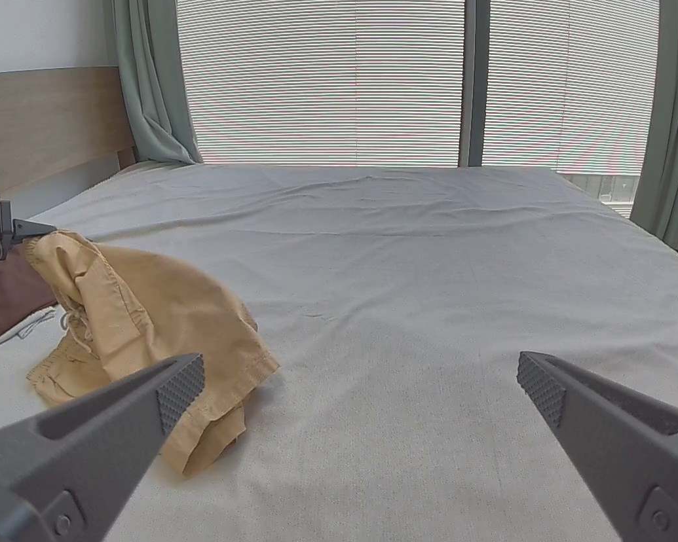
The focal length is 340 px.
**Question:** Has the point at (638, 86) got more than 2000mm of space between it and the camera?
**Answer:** no

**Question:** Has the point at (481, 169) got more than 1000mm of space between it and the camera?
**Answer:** yes

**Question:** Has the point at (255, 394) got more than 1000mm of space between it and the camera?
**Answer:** no

